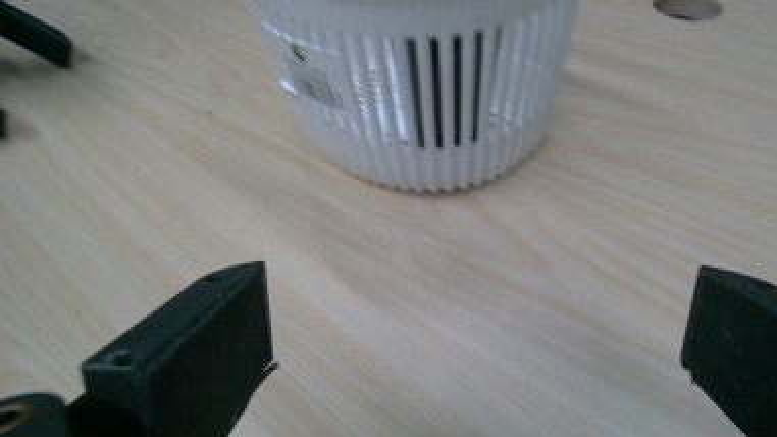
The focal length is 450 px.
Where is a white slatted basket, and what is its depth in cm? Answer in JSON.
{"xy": [419, 78], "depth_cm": 16.6}
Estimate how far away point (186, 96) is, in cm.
29.0
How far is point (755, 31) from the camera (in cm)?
30.7
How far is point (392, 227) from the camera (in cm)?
21.0
